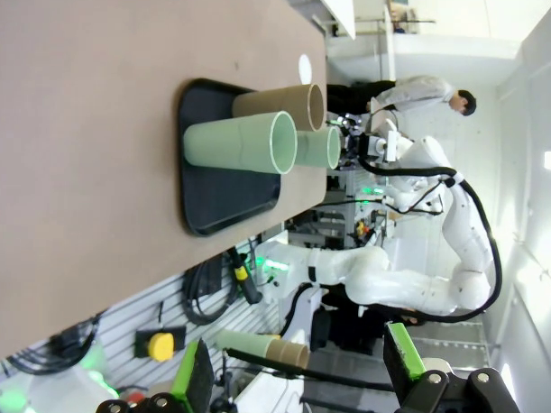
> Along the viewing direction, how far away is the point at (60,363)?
38.8 cm
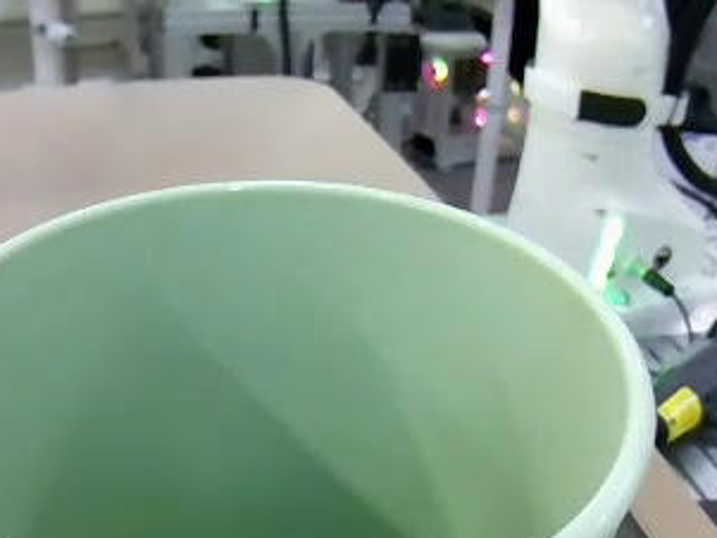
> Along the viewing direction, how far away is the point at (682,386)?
56.5 cm
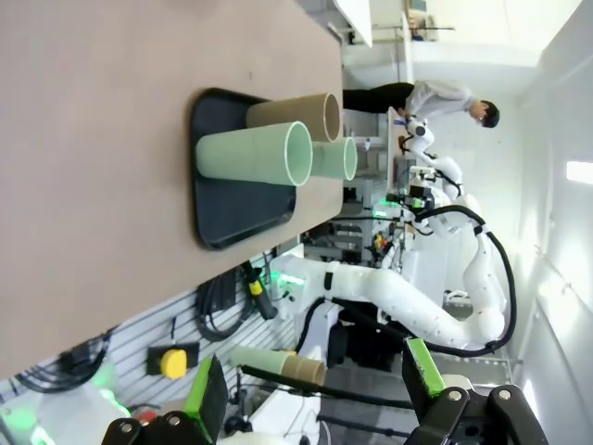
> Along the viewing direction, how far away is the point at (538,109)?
341.0 cm
